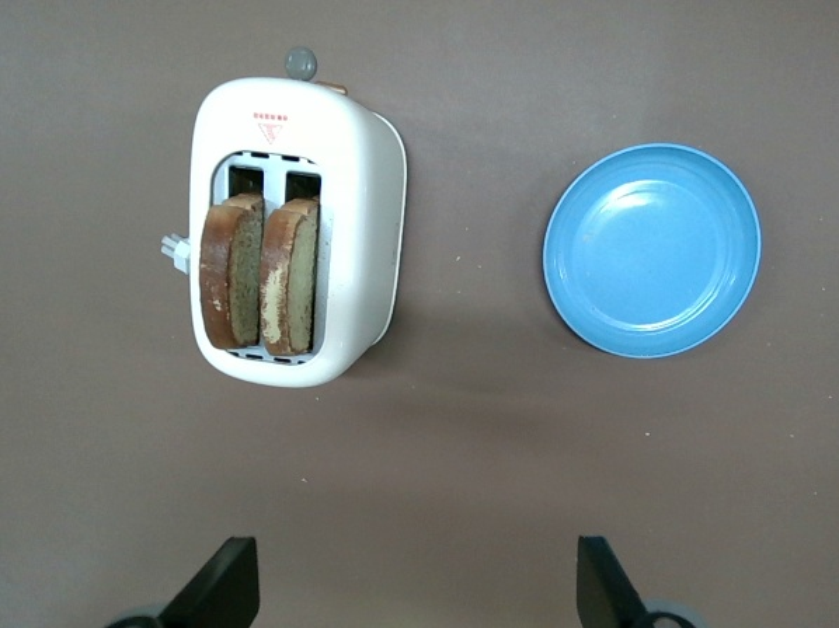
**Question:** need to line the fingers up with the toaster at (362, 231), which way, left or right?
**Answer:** Left

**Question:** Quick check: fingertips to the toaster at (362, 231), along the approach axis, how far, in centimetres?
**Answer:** 23.9 centimetres

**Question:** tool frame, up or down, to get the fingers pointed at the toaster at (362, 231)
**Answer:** Up

